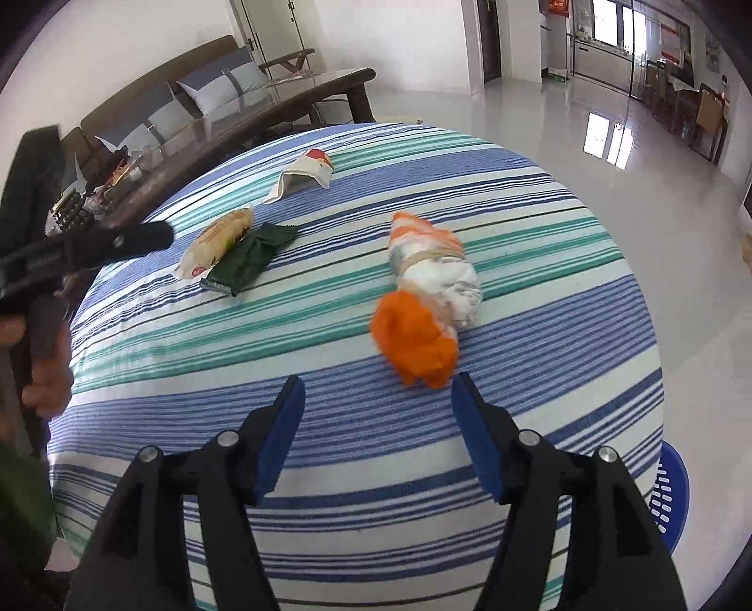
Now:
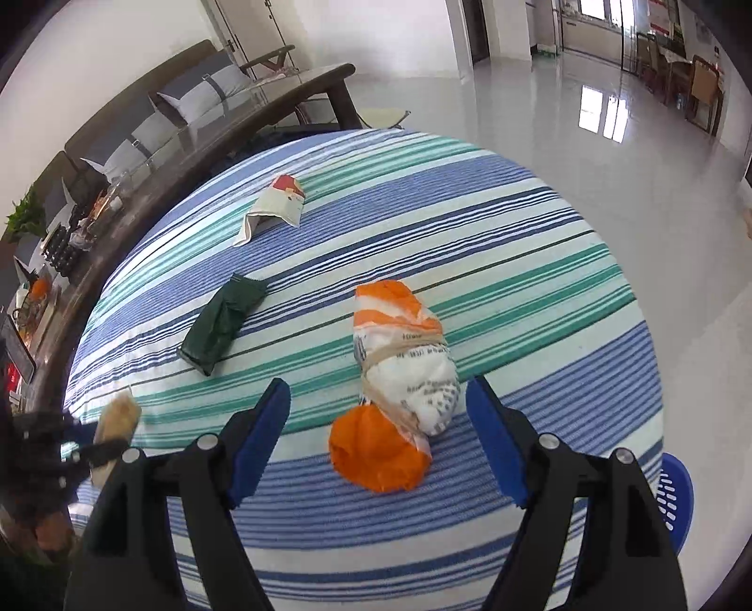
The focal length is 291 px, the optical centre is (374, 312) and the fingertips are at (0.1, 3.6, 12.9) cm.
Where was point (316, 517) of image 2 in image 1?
[338, 425]
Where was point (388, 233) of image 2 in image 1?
[411, 195]
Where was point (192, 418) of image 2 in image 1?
[208, 343]
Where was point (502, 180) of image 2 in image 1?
[508, 165]
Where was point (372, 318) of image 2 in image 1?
[410, 231]
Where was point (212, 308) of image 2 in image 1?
[244, 244]
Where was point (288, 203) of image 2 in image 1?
[321, 169]
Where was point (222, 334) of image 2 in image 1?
[252, 265]
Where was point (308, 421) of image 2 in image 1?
[337, 333]
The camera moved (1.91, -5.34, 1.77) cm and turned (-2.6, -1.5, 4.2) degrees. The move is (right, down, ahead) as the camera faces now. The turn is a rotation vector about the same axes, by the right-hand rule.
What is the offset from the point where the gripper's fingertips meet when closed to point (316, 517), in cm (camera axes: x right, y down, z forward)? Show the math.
Match in image 1: (338, 425)
Lens distortion: too large to triangulate
Estimated depth ≈ 11.8 cm
Right of the camera ≈ -3.0 cm
Down from the camera ≈ 10.3 cm
Offset = (right, down, depth) - fingertips = (-3.0, 10.3, 11.8) - (0.1, 3.6, 12.9) = (-3.1, 6.7, -1.1) cm
Between the fingers? no
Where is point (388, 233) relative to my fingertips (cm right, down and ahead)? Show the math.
Match in image 1: (411, 195)
Lens distortion: too large to triangulate
Estimated depth ≈ 20.8 cm
Right of the camera ≈ 1.0 cm
Down from the camera ≈ -5.8 cm
Offset = (right, down, depth) - fingertips = (1.0, -5.8, 20.8) - (0.1, 3.6, 12.9) = (0.9, -9.4, 7.9) cm
Between the fingers? no
